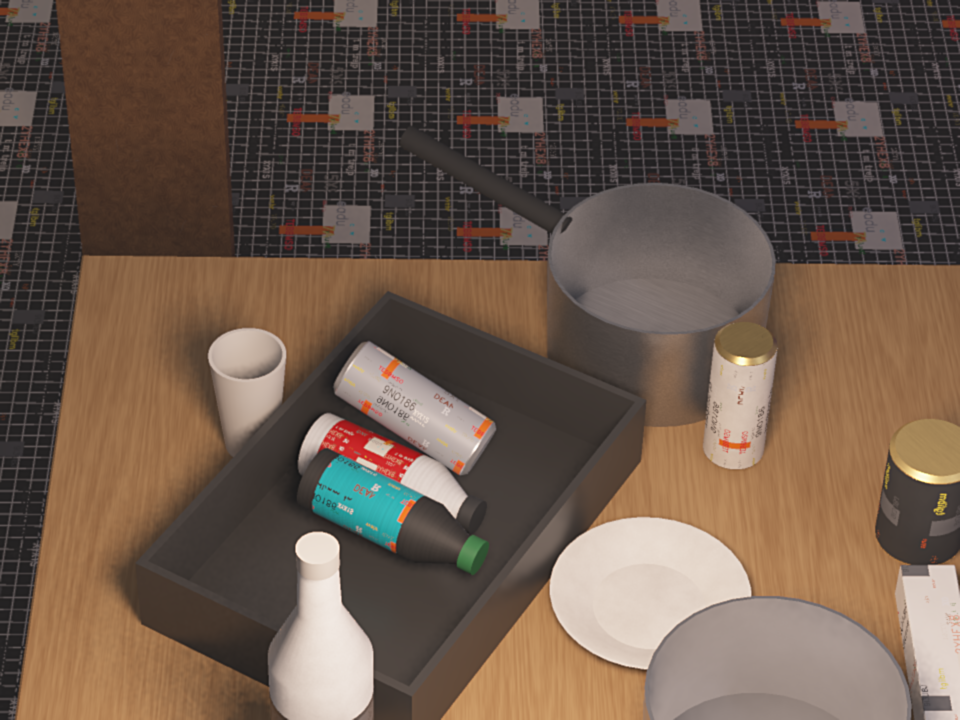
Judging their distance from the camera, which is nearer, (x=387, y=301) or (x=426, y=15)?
(x=387, y=301)

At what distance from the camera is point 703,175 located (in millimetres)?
3941

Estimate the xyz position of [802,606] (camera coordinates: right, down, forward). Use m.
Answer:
(0.250, 0.191, 2.145)

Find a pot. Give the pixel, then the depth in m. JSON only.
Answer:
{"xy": [637, 280], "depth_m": 2.572}

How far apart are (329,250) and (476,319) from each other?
50.97 inches

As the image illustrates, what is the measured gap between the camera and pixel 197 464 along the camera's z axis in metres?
2.395

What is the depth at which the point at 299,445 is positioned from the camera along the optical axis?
2389 mm

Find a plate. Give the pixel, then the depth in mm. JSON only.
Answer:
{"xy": [640, 584], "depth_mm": 2300}

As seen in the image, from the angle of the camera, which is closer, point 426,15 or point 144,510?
point 144,510

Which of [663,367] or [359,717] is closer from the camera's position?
[359,717]

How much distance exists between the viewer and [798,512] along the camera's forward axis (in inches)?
93.25

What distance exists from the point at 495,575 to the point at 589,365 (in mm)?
223

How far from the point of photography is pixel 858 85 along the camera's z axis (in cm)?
409.8

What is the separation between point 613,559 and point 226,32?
2019 mm

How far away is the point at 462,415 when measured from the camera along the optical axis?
2306 mm

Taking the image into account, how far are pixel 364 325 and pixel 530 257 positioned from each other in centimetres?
140.5

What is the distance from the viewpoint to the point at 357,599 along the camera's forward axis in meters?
2.283

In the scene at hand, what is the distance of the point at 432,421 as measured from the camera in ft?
7.548

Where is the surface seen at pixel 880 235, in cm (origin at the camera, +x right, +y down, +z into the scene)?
(55.8, -17.4, 385.5)
